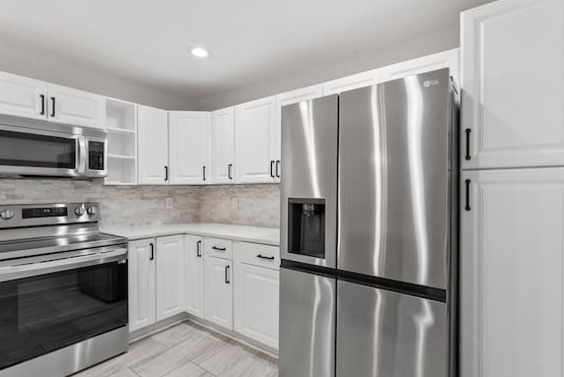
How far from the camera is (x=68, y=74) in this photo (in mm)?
2919

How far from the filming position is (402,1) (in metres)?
1.87

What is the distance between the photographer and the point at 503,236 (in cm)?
139

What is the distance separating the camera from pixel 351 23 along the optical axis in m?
2.13

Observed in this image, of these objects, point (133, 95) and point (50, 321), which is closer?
point (50, 321)

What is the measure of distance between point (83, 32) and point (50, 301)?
194cm

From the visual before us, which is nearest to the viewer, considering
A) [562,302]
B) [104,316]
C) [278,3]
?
[562,302]

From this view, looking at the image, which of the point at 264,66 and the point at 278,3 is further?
the point at 264,66

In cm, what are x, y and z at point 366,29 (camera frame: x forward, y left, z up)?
(221, -62, 116)

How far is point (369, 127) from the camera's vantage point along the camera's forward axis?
63.1 inches

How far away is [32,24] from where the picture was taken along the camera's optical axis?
7.29 ft

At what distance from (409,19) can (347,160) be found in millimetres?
1190

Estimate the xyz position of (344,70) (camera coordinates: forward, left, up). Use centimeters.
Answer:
(273, -57, 106)

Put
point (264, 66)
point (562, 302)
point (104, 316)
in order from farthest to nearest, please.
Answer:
point (264, 66) > point (104, 316) > point (562, 302)

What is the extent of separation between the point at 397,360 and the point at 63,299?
2.27m

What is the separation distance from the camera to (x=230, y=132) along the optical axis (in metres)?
3.15

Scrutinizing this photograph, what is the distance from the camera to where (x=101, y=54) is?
2681mm

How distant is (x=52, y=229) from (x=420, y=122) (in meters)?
2.94

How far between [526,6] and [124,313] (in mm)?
3283

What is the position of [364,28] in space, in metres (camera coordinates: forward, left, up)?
(2.20, -0.61, 1.16)

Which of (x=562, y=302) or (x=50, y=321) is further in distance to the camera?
(x=50, y=321)

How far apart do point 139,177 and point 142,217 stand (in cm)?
57

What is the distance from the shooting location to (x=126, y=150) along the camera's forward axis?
3.19 meters
